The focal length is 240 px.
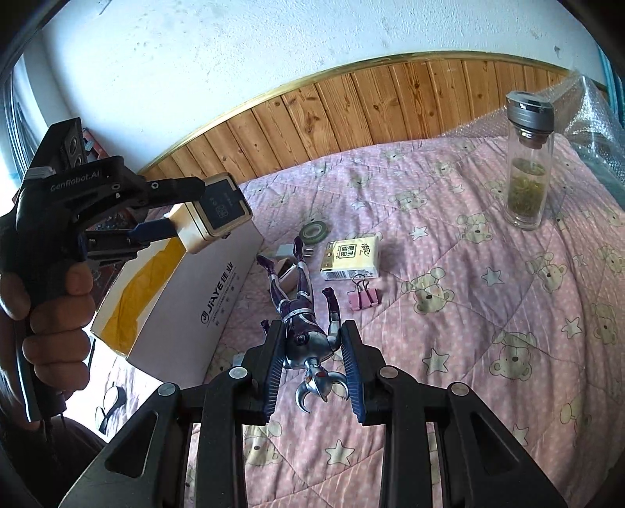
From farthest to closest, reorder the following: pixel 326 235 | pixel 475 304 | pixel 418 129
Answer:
pixel 418 129
pixel 326 235
pixel 475 304

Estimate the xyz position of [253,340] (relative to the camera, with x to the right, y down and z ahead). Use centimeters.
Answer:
(-8.0, 10.1, 30.6)

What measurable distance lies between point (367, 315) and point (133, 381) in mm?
447

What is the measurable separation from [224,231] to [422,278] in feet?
0.75

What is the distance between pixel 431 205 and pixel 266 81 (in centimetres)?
49.6

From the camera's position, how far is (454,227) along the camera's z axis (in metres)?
0.30

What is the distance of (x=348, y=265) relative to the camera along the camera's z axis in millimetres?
299

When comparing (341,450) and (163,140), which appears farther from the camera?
(163,140)

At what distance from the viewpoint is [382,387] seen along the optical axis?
2.83 inches

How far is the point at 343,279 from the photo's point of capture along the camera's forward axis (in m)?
0.32

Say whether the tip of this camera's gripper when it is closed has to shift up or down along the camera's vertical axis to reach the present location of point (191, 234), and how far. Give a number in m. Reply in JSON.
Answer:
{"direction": "up", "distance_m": 0.061}

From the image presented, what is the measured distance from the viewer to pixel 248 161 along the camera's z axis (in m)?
0.66

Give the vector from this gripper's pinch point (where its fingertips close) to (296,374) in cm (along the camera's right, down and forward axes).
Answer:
(-1.9, 8.7, 12.2)

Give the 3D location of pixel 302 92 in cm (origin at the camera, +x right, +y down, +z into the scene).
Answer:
(-2.4, -42.3, 48.1)

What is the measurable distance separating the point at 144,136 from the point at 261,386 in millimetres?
953

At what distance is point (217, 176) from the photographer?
0.567 ft

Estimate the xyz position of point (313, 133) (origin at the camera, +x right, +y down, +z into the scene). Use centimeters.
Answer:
(0.2, -34.7, 56.7)

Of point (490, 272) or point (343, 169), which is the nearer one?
point (490, 272)

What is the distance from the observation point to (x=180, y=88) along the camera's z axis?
0.49 metres

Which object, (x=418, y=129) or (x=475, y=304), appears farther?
(x=418, y=129)

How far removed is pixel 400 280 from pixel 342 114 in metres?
0.46

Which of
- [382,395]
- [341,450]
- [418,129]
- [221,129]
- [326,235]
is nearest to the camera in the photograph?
[382,395]

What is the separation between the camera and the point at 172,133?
2.013 feet

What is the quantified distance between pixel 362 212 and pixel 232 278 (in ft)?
0.79

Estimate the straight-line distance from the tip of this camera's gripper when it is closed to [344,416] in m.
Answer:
0.14

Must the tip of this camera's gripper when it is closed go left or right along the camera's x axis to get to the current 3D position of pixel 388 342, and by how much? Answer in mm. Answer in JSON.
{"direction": "right", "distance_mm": 80}

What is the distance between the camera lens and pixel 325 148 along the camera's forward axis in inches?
23.39
